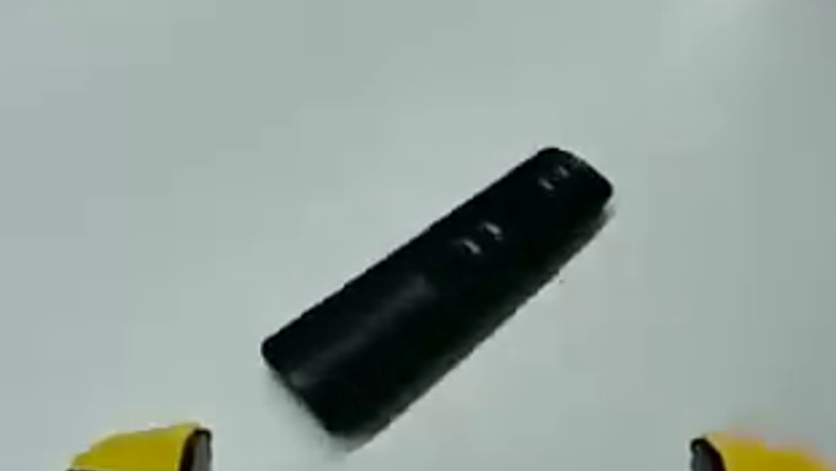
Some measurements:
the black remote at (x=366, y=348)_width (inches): 1.6
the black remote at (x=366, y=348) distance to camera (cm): 16.2
